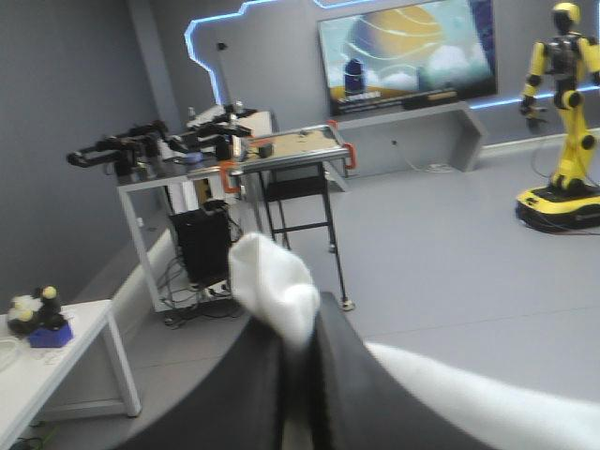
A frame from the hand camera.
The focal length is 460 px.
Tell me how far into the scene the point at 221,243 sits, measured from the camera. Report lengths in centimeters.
The camera is 273.3 centimeters from the point at 221,243.
